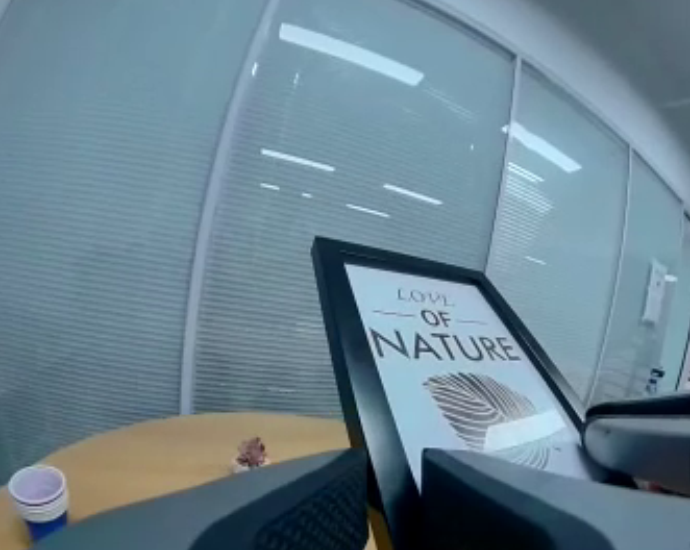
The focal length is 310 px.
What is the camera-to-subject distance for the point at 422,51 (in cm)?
116.2

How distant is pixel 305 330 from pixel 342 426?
38.6cm

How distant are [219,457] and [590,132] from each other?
227.3 centimetres

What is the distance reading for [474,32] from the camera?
1.214m

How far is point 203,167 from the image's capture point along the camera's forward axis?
100.3 centimetres

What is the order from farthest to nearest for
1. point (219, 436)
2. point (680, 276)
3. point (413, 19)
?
point (680, 276), point (413, 19), point (219, 436)

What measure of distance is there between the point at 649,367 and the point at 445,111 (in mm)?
2549

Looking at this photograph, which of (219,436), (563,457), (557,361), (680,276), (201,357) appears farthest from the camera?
(680,276)

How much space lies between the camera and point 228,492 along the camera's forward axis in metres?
0.073

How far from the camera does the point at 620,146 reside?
152.4 centimetres

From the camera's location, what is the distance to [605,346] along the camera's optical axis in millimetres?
1562

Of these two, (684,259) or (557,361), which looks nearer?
(557,361)

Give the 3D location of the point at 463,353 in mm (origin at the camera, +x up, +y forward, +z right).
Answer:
(-39, 147, 59)

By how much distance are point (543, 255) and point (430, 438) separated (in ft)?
5.200

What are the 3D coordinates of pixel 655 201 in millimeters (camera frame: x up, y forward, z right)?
(618, 1673, 2305)

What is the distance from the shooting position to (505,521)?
0.184 ft

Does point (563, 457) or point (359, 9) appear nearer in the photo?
point (563, 457)

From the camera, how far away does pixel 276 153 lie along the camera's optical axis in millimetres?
1061

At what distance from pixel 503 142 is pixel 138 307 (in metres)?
1.604

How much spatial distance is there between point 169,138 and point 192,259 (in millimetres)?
408

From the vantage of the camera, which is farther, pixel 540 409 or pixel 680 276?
pixel 680 276

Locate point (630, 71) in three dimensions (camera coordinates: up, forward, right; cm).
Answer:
(158.2, 153.9, 202.4)

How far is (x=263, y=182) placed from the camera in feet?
3.472
